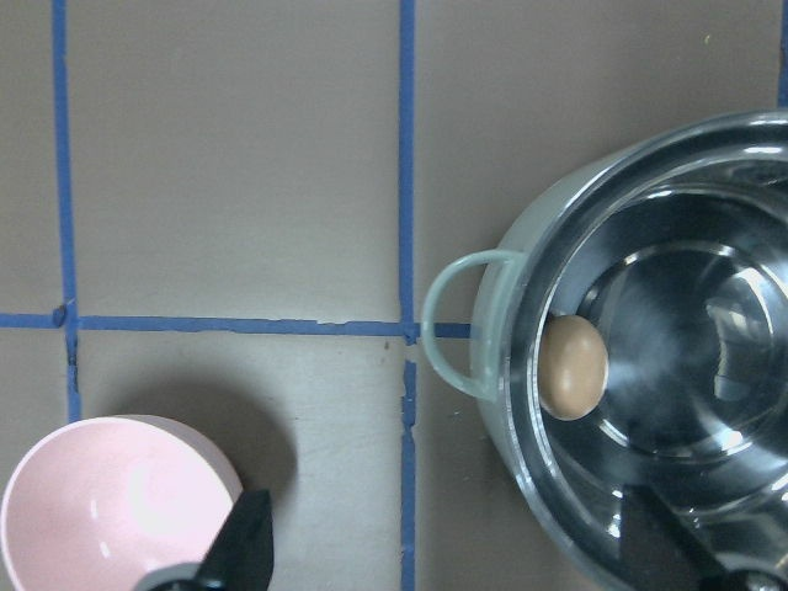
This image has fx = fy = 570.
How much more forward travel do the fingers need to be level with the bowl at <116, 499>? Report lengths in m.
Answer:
About 0.228 m.
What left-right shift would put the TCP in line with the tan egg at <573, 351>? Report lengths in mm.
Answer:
It's 81 mm to the right.
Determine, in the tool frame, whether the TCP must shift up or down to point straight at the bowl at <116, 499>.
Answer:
For pointing at the bowl at <116, 499>, the required vertical shift in gripper coordinates is down.
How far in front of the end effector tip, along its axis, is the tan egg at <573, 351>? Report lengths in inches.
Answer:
5.9 in more.
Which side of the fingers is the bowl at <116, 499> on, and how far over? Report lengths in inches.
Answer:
8.3 in to the left to line up with the bowl at <116, 499>.
